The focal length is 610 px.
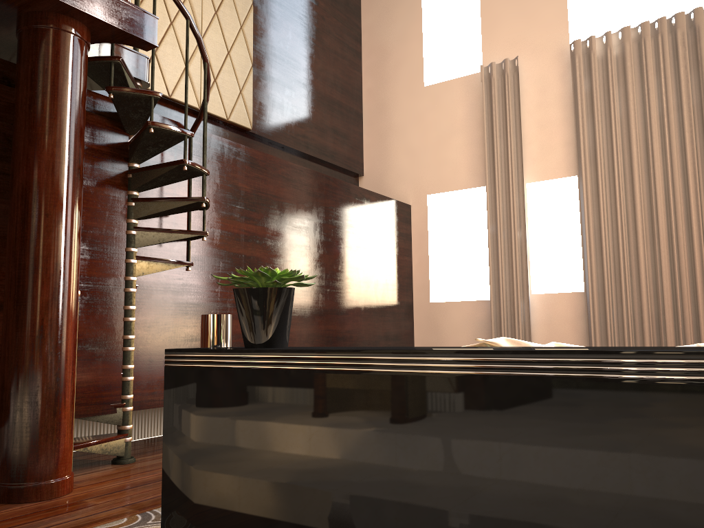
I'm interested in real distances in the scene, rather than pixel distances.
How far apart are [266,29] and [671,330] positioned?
4392 millimetres

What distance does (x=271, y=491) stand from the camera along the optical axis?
52.1 inches

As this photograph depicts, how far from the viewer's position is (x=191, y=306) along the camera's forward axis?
12.7 ft

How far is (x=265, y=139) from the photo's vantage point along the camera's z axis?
18.2 feet

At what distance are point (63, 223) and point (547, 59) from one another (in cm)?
475

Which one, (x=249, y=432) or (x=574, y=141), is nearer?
(x=249, y=432)

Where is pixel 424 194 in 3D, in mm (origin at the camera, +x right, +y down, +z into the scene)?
(766, -737, 6440)

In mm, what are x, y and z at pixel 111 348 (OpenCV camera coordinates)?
(-1336, 471, 3379)

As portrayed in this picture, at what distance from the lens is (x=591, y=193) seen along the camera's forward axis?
5448 millimetres

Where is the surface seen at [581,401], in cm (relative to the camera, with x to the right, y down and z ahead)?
(37, 22, 99)

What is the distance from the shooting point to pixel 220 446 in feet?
4.66

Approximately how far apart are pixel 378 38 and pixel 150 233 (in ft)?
14.4

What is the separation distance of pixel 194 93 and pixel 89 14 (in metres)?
1.95

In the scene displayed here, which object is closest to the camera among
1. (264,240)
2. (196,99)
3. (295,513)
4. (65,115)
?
(295,513)

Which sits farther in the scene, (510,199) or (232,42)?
(510,199)

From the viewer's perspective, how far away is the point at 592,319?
5.31 metres

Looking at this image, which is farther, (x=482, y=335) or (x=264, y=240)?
(x=482, y=335)

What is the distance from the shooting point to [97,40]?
3.12 metres

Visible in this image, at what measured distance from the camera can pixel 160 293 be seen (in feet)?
12.1

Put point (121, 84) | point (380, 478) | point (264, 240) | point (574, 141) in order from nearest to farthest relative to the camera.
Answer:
point (380, 478) → point (121, 84) → point (264, 240) → point (574, 141)

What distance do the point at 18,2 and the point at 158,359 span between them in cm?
199

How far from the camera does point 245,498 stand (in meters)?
1.36

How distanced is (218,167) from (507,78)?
126 inches
